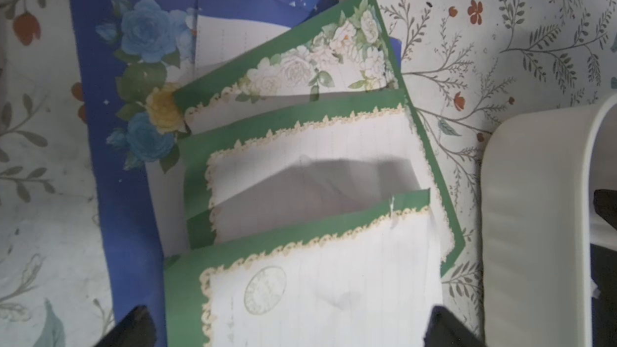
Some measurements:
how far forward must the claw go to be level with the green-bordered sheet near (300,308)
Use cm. 3.3
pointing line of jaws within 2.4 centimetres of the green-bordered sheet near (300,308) No
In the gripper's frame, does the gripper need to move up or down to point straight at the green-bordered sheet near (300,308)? down
